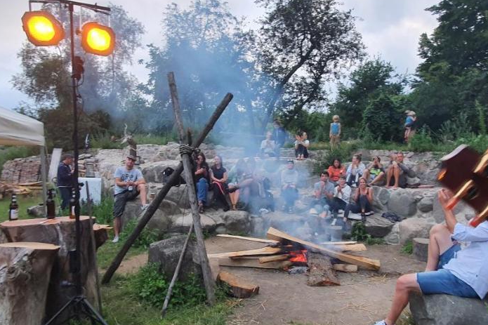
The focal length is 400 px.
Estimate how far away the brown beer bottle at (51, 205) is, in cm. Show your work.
Edges: (49, 188), (51, 219)
Real span ≈ 33.4 cm
Span in the image = √((51 - 49)² + (219 - 188)²) = 31 px
Distance from the camera = focal length · real span / span in the image = 400 · 33.4 / 31 = 431.0 cm
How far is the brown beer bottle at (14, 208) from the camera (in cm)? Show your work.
Edges: (14, 193), (13, 220)
Real span ≈ 32.6 cm
Span in the image = √((14 - 13)² + (220 - 193)²) = 27 px
Distance from the camera = focal length · real span / span in the image = 400 · 32.6 / 27 = 483.0 cm
